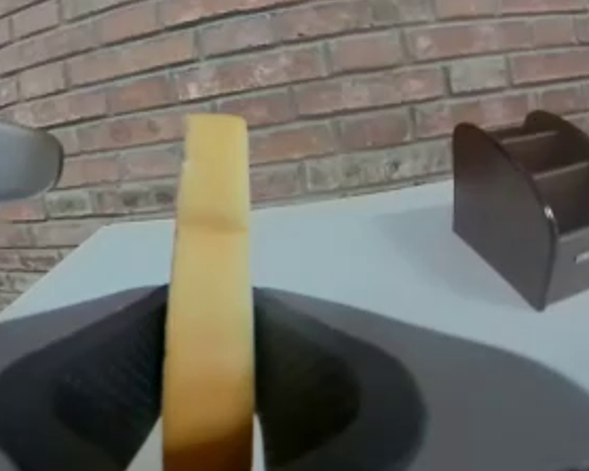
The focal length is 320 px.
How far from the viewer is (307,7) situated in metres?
0.38

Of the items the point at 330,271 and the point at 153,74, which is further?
the point at 153,74

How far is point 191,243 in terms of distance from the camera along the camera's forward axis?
10.0 cm

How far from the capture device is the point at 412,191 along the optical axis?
0.49 meters

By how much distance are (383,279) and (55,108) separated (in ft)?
1.78

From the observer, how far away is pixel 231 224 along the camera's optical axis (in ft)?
0.34

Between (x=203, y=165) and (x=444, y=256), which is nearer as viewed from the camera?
(x=203, y=165)

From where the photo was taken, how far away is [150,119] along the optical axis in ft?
1.41

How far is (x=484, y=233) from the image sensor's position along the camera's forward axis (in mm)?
302

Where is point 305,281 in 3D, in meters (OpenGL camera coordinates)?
(0.011, -0.046, -0.332)

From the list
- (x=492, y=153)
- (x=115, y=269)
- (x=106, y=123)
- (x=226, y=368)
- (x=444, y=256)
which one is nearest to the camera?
(x=226, y=368)

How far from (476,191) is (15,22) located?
722 mm

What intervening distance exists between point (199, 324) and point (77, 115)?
1.640ft

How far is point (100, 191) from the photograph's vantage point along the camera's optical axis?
47.6 centimetres

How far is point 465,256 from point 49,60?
2.130 feet

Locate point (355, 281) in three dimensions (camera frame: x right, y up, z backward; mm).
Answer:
(59, -45, -323)

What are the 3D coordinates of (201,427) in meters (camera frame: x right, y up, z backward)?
(-0.025, -0.060, -0.093)

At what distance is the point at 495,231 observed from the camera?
28.4cm

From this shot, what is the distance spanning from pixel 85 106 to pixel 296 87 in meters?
0.34

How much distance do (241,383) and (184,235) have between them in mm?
49

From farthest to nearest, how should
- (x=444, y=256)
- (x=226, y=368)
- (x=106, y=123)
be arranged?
(x=106, y=123) > (x=444, y=256) > (x=226, y=368)

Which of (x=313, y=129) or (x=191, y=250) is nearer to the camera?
(x=191, y=250)

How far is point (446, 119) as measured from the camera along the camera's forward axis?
0.46 meters
